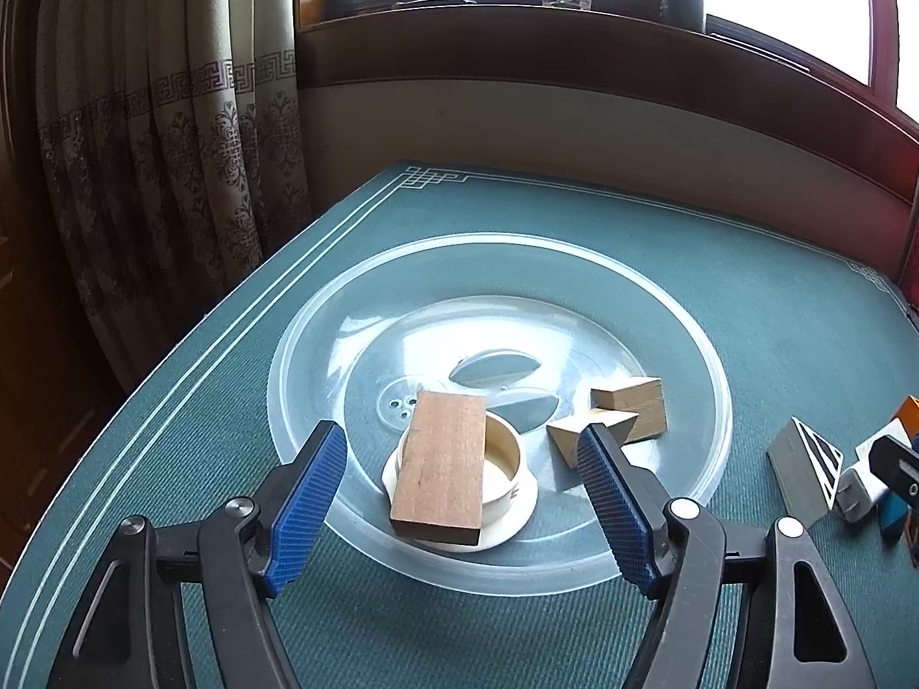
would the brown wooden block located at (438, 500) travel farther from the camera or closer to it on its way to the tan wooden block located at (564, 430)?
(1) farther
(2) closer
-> (1)
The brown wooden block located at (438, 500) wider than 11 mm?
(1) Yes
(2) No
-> (1)
